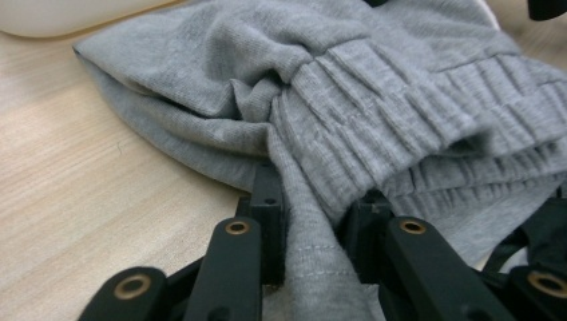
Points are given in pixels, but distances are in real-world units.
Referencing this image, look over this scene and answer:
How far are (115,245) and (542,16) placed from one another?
29.9 centimetres

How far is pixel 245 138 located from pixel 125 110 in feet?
0.206

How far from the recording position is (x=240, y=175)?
0.105 metres

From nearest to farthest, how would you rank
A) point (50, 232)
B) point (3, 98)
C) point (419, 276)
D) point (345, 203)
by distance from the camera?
point (419, 276) < point (345, 203) < point (50, 232) < point (3, 98)

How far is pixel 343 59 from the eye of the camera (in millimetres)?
93

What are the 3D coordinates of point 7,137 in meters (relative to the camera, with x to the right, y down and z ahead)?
(-0.120, -0.010, 0.125)

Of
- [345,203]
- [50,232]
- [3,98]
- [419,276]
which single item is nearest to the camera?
[419,276]

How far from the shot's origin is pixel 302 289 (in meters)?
0.072

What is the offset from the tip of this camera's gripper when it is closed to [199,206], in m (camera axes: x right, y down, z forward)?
(-0.044, 0.011, 0.005)

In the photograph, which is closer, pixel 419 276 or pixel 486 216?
pixel 419 276

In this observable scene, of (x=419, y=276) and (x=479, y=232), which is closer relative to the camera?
(x=419, y=276)

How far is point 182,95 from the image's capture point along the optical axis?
10.7cm

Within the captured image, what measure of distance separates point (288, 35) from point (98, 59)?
89mm

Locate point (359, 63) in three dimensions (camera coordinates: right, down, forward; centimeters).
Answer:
(2.4, -3.1, 9.3)

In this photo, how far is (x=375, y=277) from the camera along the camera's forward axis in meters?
0.080

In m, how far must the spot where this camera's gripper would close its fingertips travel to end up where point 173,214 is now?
0.056

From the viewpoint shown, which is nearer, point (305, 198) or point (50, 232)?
point (305, 198)

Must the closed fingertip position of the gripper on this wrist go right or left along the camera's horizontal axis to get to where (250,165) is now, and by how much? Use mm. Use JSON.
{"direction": "left", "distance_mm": 22}

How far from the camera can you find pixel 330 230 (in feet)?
0.270

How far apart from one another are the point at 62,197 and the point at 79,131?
33 mm

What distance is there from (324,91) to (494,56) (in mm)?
67

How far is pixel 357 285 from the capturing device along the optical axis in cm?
7.3

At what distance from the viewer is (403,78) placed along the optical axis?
9.3 centimetres

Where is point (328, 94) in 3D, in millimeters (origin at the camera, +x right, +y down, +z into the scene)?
(14, -21, 93)

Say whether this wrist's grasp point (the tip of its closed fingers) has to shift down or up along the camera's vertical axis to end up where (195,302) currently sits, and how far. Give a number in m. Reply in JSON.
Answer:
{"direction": "down", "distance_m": 0.017}

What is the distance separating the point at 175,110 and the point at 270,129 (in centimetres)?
4.0

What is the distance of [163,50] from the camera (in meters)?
0.125
